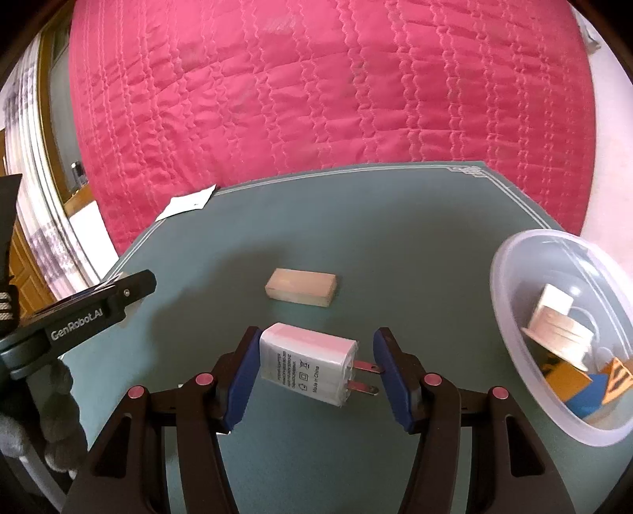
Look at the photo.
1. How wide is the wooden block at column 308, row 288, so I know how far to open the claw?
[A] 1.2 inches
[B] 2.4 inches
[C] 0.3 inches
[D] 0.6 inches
[A]
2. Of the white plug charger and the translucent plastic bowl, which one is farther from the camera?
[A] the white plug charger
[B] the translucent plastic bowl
[B]
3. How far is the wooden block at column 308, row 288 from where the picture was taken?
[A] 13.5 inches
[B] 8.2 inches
[B]
